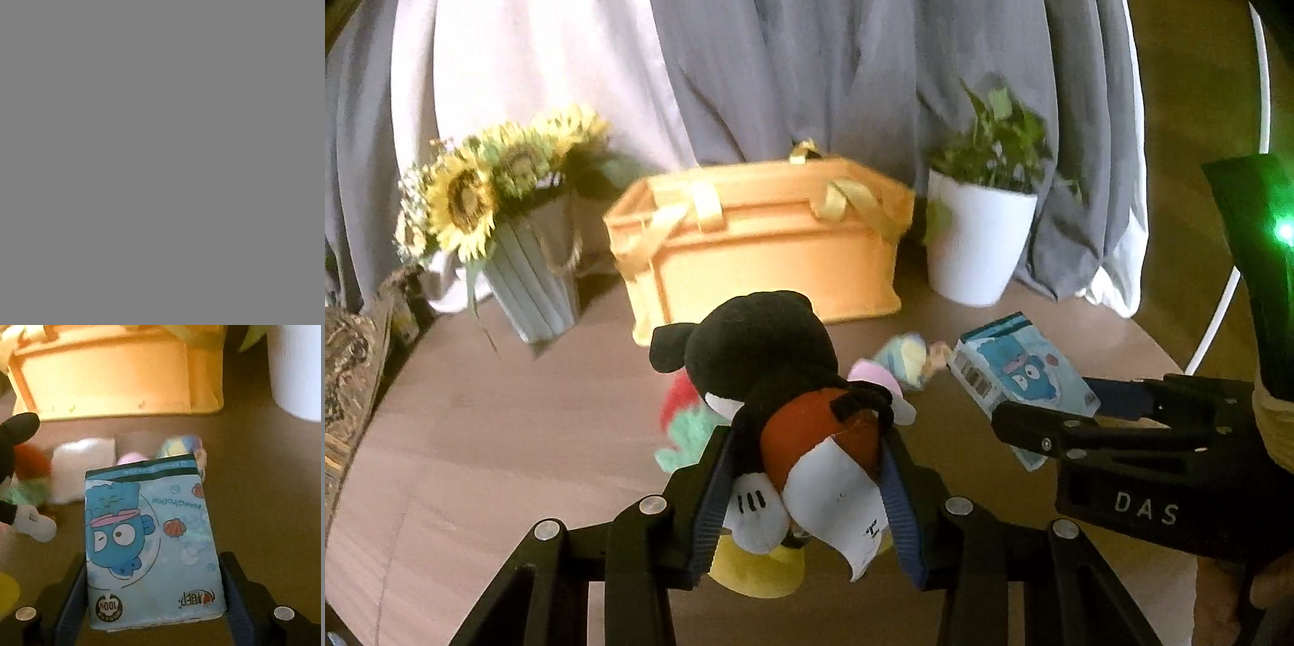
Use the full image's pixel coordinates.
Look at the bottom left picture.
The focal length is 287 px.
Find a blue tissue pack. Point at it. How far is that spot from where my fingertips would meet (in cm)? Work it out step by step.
Where the fingertips would meet: pixel (156, 561), depth ≈ 12.9 cm
Blue tissue pack: pixel (149, 539), depth ≈ 10.4 cm
Forward = object depth - fingertip depth = 10.4 - 12.9 = -2.5 cm
Right of the fingertips ≈ -0.3 cm
Down from the fingertips ≈ -1.5 cm
Total distance = √(forward² + right² + down²) = √((-2.5)² + (-0.3)² + (-1.5)²) = 2.9 cm
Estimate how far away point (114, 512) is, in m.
0.112
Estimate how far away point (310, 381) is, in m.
0.278
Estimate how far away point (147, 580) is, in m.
0.096
